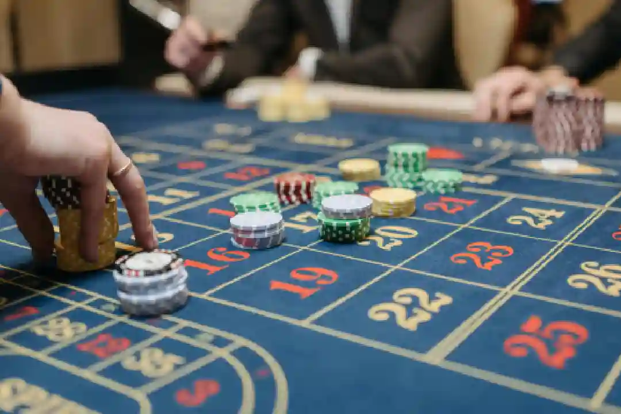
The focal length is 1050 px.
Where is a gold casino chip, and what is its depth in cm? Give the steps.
Location: (76, 223)
Edge pixels: (59, 228), (117, 219)
Apparent size = √((117 - 59)² + (228 - 219)²) = 59 px
True size ≈ 4.0 cm
Depth = focal length × true size / apparent size = 1050 × 4.0 / 59 = 71.2 cm
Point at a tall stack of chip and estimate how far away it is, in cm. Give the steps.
Location: (73, 225)
Edge pixels: (57, 176), (99, 269)
Apparent size = √((99 - 57)² + (269 - 176)²) = 102 px
True size ≈ 6.8 cm
Depth = focal length × true size / apparent size = 1050 × 6.8 / 102 = 70.0 cm
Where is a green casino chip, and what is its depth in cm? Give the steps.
Location: (255, 202)
Edge pixels: (230, 202), (278, 201)
Apparent size = √((278 - 230)² + (202 - 201)²) = 48 px
True size ≈ 3.8 cm
Depth = focal length × true size / apparent size = 1050 × 3.8 / 48 = 83.1 cm
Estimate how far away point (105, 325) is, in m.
0.64
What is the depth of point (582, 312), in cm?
64.6
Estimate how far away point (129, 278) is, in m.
0.64
